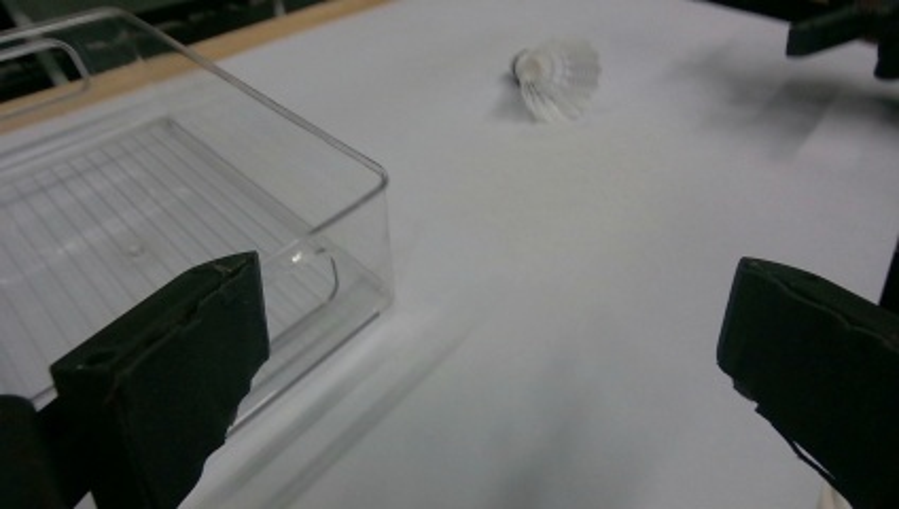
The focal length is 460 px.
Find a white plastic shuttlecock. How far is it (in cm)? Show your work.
Position in the image: (554, 68)
Edge pixels: (518, 80), (596, 80)
Apparent span = 596 - 518 = 78 px
Actual span ≈ 6.2 cm
Depth = focal length × actual span / apparent span = 460 × 6.2 / 78 = 36.6 cm
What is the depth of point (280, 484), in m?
0.175
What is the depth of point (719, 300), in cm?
24.5
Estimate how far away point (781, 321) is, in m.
0.075
